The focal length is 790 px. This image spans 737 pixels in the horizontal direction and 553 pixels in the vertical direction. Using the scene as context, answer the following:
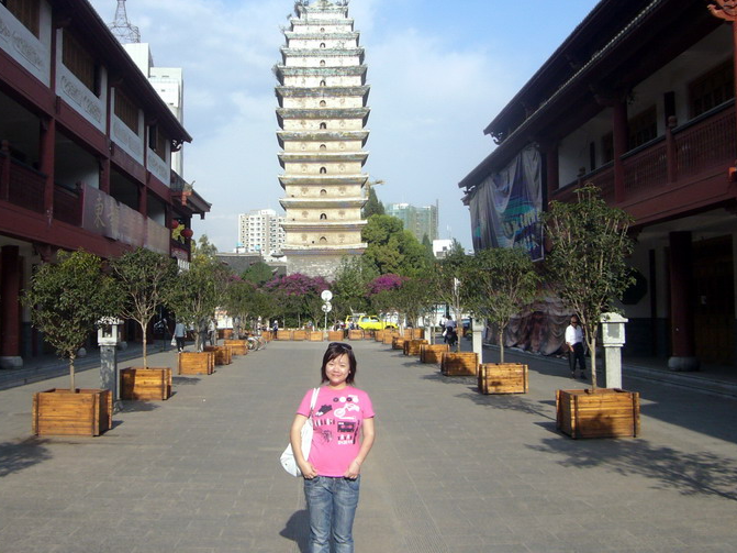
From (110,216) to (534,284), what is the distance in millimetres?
14397

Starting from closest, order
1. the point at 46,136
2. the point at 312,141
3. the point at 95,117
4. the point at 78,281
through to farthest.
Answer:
the point at 78,281
the point at 46,136
the point at 95,117
the point at 312,141

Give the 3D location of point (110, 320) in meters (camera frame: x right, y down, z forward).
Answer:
(-4.18, 0.71, 12.58)

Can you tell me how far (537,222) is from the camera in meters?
25.3

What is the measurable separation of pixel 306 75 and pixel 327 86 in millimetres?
1912

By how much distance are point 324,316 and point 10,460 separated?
42.1m

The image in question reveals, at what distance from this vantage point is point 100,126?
950 inches

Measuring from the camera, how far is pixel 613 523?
6333 millimetres

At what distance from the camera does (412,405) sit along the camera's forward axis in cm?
1429

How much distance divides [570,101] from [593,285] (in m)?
11.7

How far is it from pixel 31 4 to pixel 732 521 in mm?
18393

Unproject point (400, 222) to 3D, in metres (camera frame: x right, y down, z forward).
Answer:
(3.08, -5.30, 77.00)

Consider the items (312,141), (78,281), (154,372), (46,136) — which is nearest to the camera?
(78,281)

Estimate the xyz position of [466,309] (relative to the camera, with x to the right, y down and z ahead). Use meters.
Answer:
(2.51, 0.84, 20.42)

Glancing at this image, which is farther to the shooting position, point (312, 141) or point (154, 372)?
point (312, 141)

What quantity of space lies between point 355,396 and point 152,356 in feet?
78.7

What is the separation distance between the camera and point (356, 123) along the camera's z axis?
6060 cm

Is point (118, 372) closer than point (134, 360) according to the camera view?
Yes

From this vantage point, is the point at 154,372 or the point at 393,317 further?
the point at 393,317

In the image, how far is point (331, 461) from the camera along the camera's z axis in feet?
14.8

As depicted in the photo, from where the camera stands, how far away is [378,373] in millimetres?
21504

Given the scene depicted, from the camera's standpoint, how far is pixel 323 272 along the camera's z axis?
59799 mm

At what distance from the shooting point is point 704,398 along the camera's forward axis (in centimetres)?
1407
